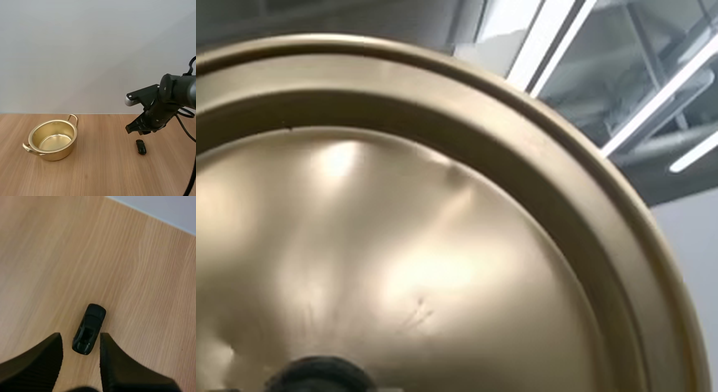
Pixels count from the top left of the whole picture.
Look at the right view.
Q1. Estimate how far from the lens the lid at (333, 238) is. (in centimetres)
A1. Depth: 15.5 centimetres.

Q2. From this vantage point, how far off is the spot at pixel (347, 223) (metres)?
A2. Maybe 0.156 metres.

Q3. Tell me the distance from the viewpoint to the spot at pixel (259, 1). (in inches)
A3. Roughly 84.9 inches from the viewpoint.

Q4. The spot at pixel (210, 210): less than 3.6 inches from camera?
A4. no

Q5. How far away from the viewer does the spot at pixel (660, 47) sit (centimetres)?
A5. The camera is 417.6 centimetres from the spot at pixel (660, 47).

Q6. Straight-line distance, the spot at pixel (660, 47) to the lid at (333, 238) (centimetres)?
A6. Straight line: 430.4 centimetres.

